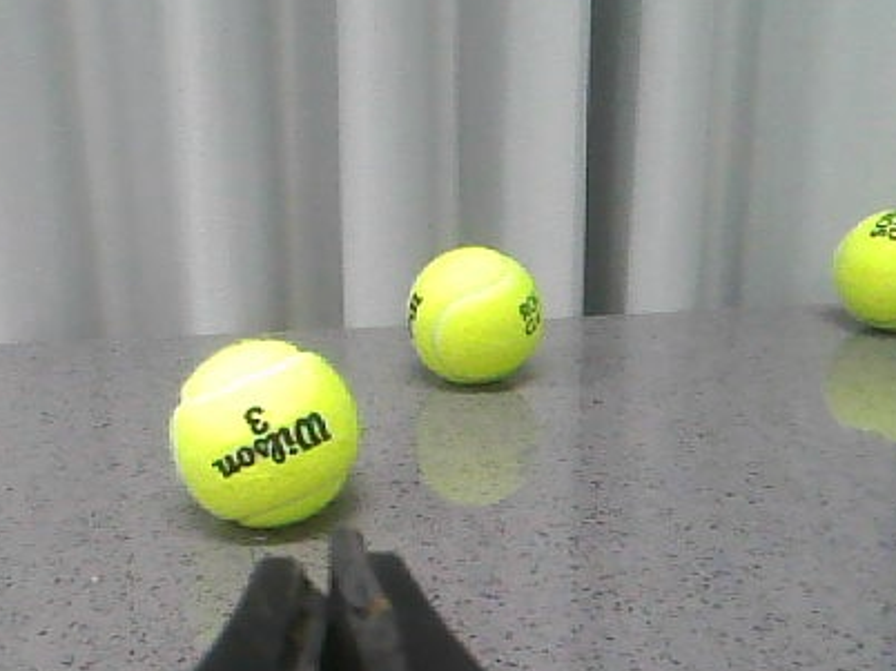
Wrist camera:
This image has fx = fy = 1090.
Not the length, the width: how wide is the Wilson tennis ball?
6.7 centimetres
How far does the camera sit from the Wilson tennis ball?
36.7 centimetres
